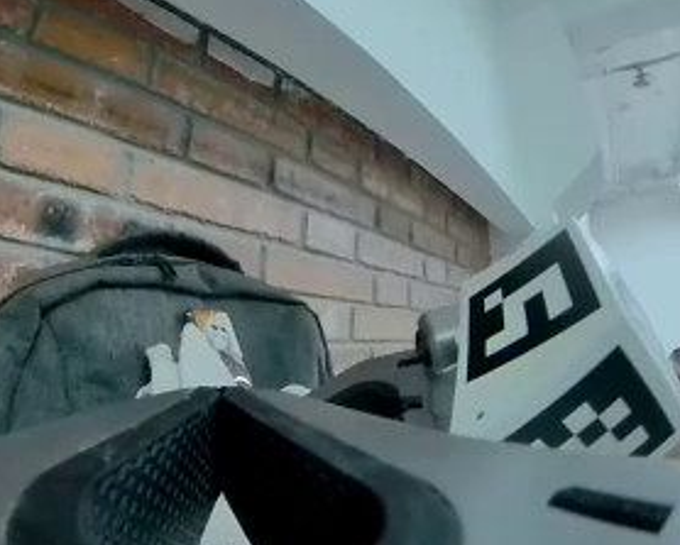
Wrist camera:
- Could you estimate how far pixel (399,196) is from the camera in inches? Format: JSON
- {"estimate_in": 27.4}
- How far does the camera sit from pixel (96,507) in inches? Format: JSON
- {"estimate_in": 2.1}
- Let me know how far beyond pixel (326,436) pixel (23,270) sits along the viewing direction. [inches] Format: JSON
- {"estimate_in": 4.9}
- Find out if pixel (223,157) is farther than 21 inches from the camera
Format: JSON
- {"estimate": false}
- Pixel (321,123) or pixel (3,142), farther from camera? Format: JSON
- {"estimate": "pixel (321,123)"}
- What's the distance between pixel (3,142) and pixel (223,157) in inches? Format: JSON
- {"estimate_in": 8.8}
